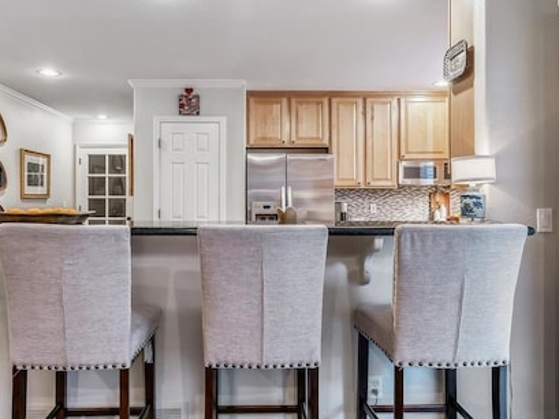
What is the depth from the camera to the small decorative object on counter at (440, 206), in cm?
477.0
